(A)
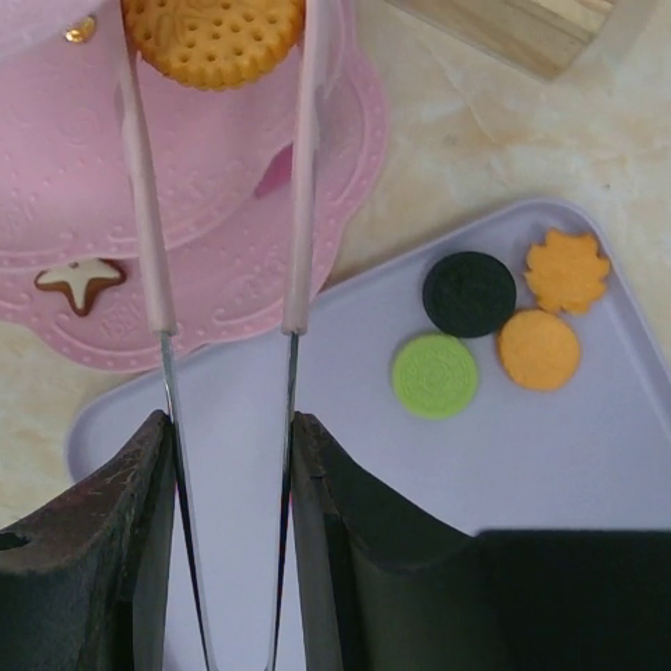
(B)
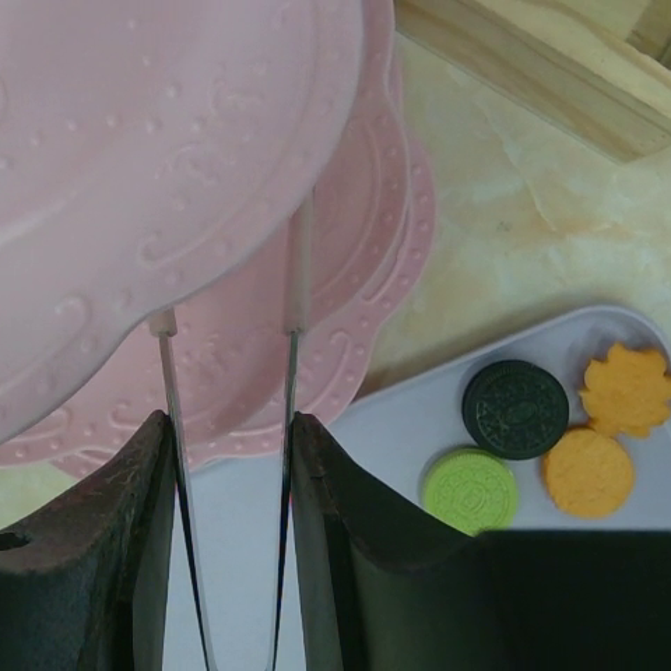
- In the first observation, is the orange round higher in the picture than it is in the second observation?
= yes
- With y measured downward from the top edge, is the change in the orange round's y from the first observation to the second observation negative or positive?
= positive
